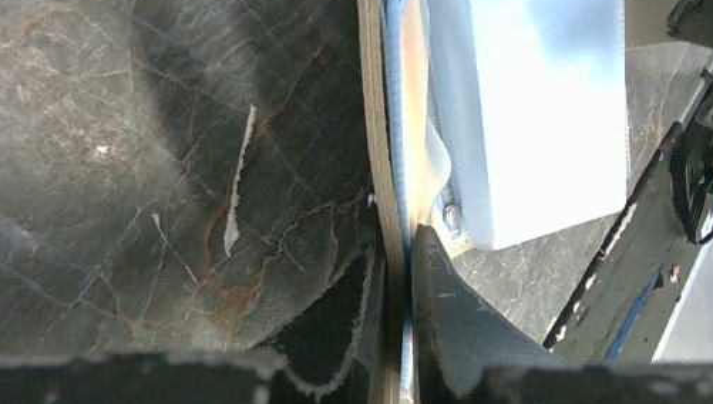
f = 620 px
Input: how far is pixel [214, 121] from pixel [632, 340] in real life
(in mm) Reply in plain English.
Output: Close to 299 mm.
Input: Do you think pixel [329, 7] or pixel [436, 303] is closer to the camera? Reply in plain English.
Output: Pixel [436, 303], by the look of it.
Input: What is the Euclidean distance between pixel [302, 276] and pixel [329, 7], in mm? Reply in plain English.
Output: The distance is about 69 mm.
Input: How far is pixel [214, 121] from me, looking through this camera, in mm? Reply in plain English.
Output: The camera is 136 mm from pixel [214, 121].
